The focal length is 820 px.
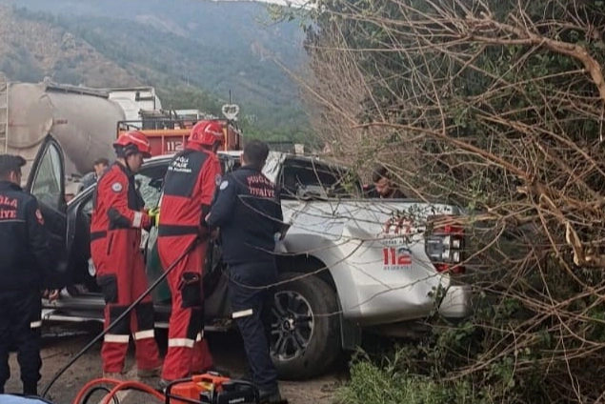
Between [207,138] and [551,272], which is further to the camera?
[207,138]

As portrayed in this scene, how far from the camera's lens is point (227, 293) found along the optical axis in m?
6.27

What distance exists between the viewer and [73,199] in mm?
7056

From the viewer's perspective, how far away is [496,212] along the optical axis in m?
4.40

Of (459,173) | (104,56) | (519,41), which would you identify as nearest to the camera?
(519,41)

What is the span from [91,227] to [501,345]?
3.27m

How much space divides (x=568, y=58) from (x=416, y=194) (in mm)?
1191

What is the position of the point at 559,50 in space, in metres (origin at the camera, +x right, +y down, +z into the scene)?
(1.30, -0.77, 4.11)

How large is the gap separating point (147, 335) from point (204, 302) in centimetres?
51

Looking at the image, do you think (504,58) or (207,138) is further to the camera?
(207,138)

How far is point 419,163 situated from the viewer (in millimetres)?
4997

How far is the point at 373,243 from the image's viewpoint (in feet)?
17.9

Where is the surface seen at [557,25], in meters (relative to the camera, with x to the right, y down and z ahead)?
(1.49, -1.03, 4.74)

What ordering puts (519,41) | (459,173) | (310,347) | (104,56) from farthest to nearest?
1. (104,56)
2. (310,347)
3. (459,173)
4. (519,41)

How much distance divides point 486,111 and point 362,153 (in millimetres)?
791

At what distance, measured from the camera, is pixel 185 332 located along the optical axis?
5.90 metres

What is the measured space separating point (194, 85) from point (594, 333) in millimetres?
54194

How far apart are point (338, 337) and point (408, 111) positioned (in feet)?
5.87

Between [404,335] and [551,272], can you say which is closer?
[551,272]

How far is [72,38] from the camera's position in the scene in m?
68.7

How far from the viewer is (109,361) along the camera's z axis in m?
6.19

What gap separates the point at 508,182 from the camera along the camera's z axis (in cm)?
454

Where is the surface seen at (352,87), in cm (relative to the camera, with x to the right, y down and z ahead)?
(37, -85, 602)
